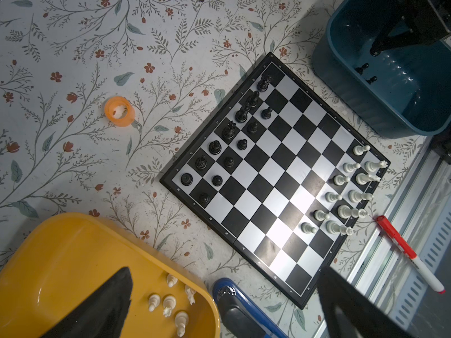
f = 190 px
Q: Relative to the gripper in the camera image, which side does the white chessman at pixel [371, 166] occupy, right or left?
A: right
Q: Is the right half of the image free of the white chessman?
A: no
